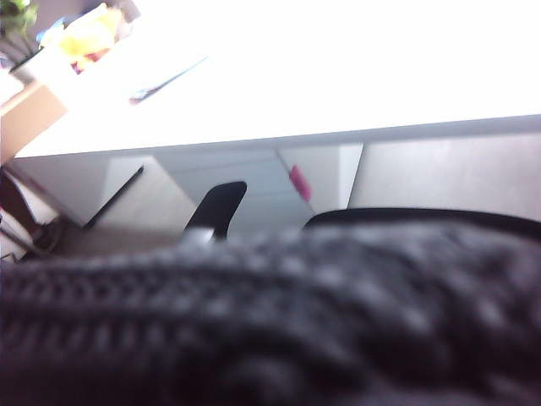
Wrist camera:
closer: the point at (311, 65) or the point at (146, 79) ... the point at (311, 65)
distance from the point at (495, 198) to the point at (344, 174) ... 47.5 centimeters
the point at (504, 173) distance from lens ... 124.8 centimeters
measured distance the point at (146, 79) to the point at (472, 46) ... 67.2 centimeters
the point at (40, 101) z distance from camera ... 110.1 centimeters
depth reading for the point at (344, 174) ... 136.2 centimeters
